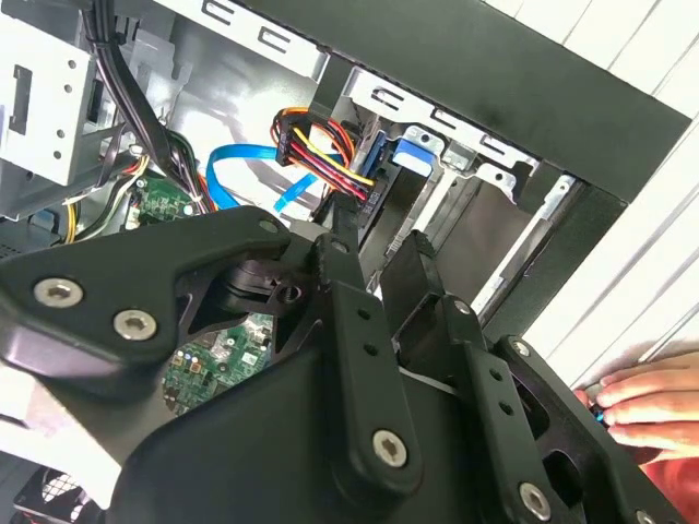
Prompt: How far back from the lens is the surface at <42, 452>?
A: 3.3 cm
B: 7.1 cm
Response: B

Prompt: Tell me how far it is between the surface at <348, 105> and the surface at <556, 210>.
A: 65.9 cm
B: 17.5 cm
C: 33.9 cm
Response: B

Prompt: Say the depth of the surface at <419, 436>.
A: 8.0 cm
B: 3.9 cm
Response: A

